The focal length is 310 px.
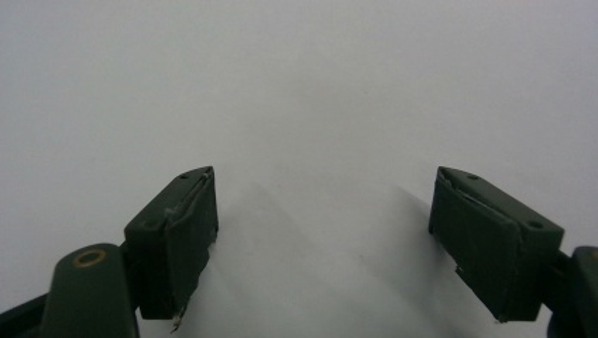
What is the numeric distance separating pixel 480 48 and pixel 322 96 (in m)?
0.09

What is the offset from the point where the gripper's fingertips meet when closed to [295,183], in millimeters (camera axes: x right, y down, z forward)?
(-10, -1, 6)

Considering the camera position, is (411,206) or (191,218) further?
(411,206)

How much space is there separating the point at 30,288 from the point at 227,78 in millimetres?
107

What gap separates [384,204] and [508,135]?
0.07 metres

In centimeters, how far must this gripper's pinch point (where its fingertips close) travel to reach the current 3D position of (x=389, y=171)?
2.9

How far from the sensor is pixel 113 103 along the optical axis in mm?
135

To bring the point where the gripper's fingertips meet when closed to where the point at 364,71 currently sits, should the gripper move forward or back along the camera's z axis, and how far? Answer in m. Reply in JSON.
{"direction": "forward", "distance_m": 0.034}

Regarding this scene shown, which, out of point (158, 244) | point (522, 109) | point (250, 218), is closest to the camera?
point (158, 244)

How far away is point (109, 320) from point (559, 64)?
0.671 ft

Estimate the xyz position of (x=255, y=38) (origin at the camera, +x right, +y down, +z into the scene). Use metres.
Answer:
(-0.022, -0.067, 0.156)

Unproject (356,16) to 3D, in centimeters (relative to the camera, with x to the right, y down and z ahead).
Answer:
(3.1, -8.3, 16.7)

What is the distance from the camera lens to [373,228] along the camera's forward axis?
110 millimetres

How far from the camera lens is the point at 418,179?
0.393 ft

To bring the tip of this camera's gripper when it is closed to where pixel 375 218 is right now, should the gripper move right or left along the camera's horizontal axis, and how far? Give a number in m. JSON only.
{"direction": "right", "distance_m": 0.019}

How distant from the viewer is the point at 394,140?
5.04 inches

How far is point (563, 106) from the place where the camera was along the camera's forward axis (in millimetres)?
138

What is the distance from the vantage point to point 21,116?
0.430ft

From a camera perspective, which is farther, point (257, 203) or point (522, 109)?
point (522, 109)

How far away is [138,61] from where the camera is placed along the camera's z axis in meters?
0.15

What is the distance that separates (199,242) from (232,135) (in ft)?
0.20

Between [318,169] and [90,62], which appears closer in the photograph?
[318,169]

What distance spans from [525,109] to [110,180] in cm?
17.9

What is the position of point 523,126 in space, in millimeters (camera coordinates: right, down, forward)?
(98, -19, 133)

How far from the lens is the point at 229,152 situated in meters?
0.12

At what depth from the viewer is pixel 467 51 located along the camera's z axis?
0.507 feet

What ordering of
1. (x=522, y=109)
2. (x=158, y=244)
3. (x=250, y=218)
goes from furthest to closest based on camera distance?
(x=522, y=109) > (x=250, y=218) > (x=158, y=244)
